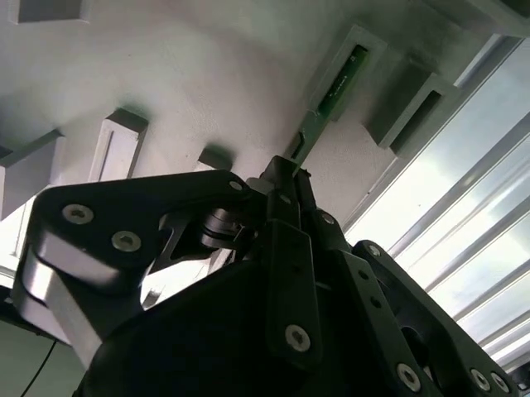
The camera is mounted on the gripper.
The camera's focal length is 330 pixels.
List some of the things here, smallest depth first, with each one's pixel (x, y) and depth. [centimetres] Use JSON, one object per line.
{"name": "gray plastic block", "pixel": [417, 93], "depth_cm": 12.9}
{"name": "gray plastic block", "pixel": [25, 172], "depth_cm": 15.3}
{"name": "gray plastic block", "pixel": [122, 134], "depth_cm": 15.6}
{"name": "gray plastic block", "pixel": [212, 158], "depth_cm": 16.9}

